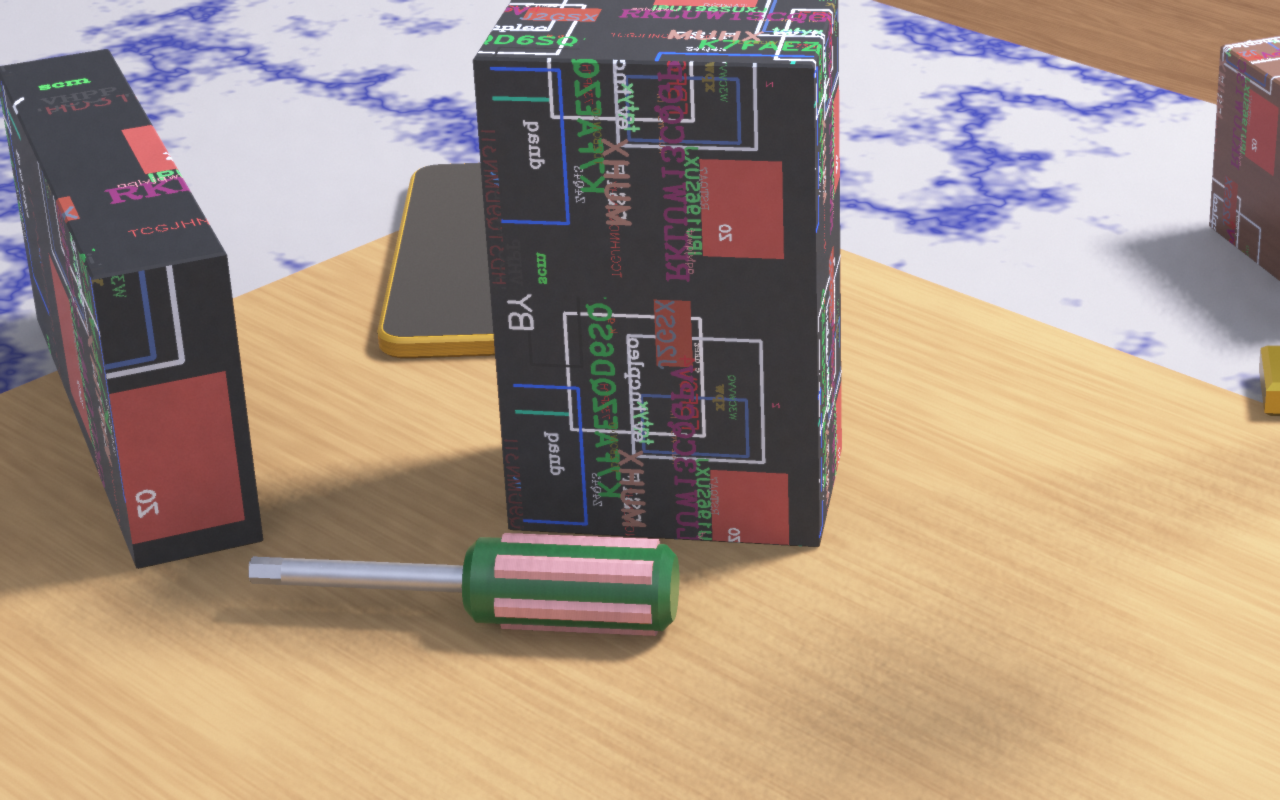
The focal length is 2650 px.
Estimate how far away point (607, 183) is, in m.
0.74
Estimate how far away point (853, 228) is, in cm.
98.8
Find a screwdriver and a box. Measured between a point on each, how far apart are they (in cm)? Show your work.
Screwdriver: at (522, 581), depth ~ 73.9 cm
Box: at (665, 265), depth ~ 75.1 cm
Difference across the image ~ 9.7 cm
Depth difference = 75.1 - 73.9 = 1.2 cm
Straight-line distance = sqrt(difference across the image**2 + depth difference**2) = sqrt(9.7**2 + 1.2**2) = 9.8 cm
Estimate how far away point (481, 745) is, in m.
0.70
